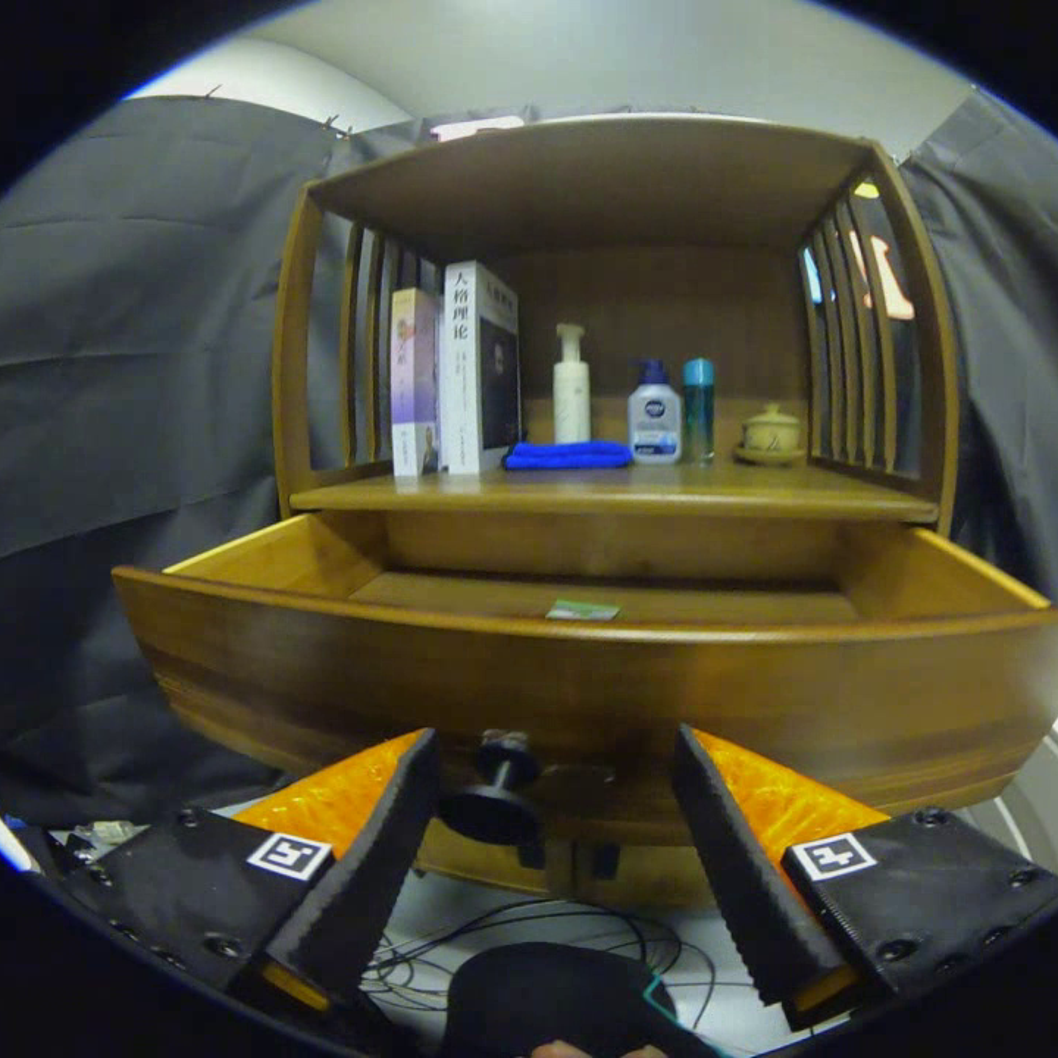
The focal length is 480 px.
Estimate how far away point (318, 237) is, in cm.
33.5
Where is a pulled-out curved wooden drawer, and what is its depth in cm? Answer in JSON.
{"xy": [616, 684], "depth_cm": 14.4}
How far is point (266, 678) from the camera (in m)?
0.18
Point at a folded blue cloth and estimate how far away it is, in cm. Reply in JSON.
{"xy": [567, 456], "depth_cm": 50.6}
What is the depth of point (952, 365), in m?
0.24
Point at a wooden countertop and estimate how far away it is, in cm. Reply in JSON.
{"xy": [631, 492], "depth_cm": 33.8}
